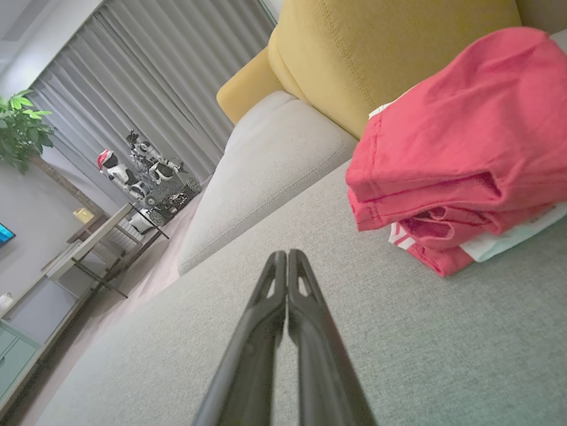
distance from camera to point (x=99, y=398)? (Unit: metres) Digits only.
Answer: 0.357
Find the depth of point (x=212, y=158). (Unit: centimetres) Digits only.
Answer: 393.6
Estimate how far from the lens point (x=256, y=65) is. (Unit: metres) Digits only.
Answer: 2.705
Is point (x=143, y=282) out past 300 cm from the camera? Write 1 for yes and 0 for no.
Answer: 0
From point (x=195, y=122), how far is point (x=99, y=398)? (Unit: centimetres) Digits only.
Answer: 375.7
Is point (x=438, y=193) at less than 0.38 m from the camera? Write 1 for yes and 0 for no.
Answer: 1
